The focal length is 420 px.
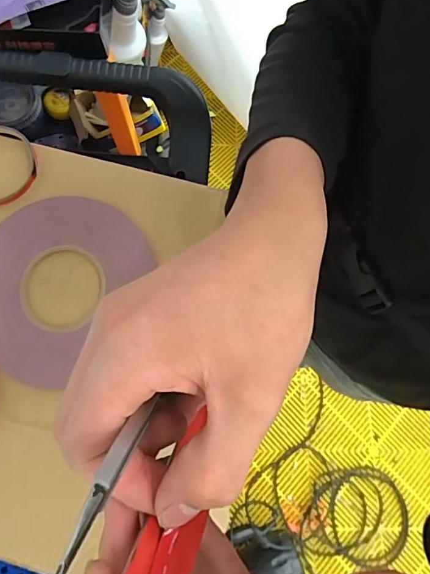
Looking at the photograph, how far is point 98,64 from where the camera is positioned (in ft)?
1.495

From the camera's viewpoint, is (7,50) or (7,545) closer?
(7,545)

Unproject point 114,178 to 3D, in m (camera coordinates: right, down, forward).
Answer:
(-0.109, -0.122, 0.433)

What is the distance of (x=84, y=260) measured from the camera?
0.425 m

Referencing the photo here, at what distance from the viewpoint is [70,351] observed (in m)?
0.414

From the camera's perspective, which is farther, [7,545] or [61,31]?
[61,31]

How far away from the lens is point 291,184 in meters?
0.211

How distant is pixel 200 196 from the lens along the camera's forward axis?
0.439 meters

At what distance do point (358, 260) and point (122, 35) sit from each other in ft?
1.522

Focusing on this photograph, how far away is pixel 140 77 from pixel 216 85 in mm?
852

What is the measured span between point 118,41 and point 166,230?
0.320 metres

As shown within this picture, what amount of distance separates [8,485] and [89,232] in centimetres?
22.9

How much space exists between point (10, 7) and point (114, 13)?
13.2 centimetres

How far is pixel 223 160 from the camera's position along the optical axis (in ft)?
4.829

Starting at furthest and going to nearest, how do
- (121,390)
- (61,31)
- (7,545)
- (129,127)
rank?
(129,127) > (61,31) > (7,545) > (121,390)

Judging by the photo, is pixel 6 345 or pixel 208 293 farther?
pixel 6 345

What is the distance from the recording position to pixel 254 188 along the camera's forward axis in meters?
0.210

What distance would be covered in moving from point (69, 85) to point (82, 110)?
1.229ft

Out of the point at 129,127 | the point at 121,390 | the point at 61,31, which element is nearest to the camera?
the point at 121,390

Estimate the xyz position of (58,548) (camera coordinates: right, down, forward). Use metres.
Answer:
(-0.130, 0.203, 0.398)

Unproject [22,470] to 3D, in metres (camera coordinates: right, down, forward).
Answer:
(-0.171, 0.151, 0.410)

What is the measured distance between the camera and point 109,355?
16.2cm

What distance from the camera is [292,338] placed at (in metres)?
0.174
